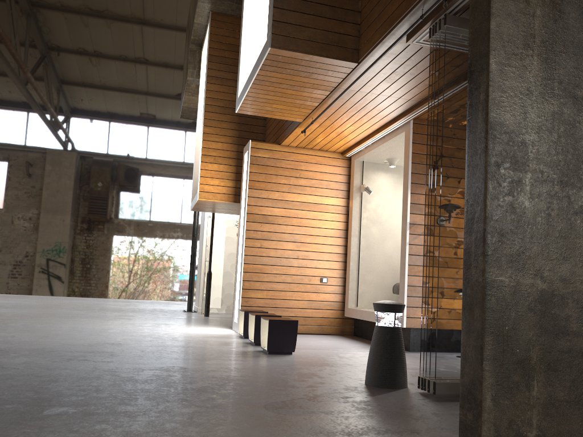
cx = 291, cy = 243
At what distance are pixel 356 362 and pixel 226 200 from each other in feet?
15.4

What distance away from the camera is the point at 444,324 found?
3819mm

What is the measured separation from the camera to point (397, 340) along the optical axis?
4.10 metres

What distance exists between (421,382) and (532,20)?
2.70 metres

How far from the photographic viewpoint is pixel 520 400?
2.02m

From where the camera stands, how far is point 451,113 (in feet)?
13.0

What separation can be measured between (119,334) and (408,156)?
177 inches

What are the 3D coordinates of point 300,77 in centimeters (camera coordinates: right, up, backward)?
(10, 183, -554)

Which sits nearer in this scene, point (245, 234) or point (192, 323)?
point (245, 234)

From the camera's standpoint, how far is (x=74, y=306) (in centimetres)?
1221

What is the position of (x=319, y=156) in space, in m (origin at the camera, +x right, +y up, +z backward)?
(0.47, 1.47, -8.45)

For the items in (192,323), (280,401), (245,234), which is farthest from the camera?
(192,323)

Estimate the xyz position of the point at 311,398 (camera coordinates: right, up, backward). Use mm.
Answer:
(138, -1083, -3538)

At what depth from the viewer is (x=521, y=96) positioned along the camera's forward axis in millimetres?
2119

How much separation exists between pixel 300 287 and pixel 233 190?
231cm

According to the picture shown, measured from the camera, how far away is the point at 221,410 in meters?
3.06

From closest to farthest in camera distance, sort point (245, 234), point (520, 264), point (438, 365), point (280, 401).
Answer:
point (520, 264) < point (280, 401) < point (438, 365) < point (245, 234)

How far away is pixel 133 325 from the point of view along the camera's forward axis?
8.22 metres

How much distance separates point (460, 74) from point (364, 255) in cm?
460

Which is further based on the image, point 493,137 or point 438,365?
point 438,365

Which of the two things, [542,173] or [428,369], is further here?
[428,369]

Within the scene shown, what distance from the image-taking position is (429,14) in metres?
4.15

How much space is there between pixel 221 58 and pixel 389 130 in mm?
3965
